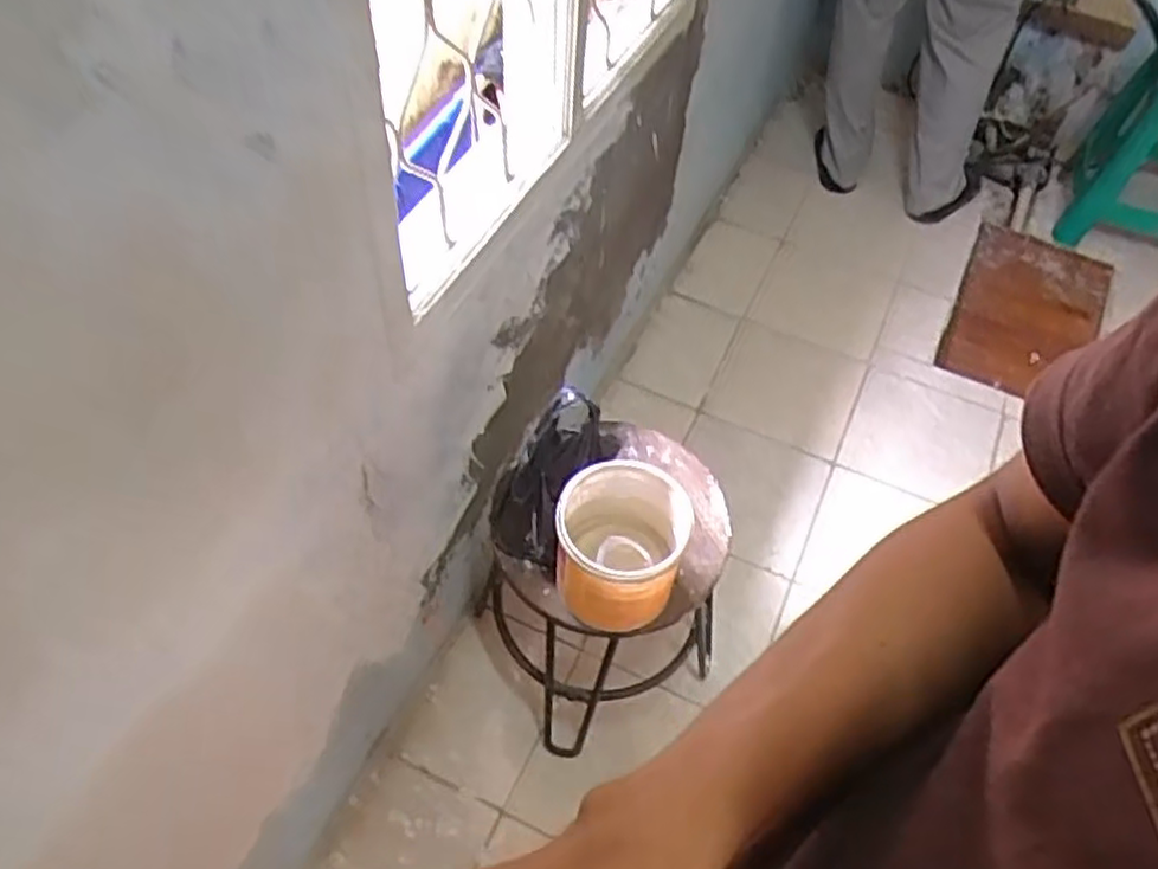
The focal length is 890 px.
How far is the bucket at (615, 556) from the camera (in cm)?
110.0
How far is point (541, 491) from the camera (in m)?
1.095
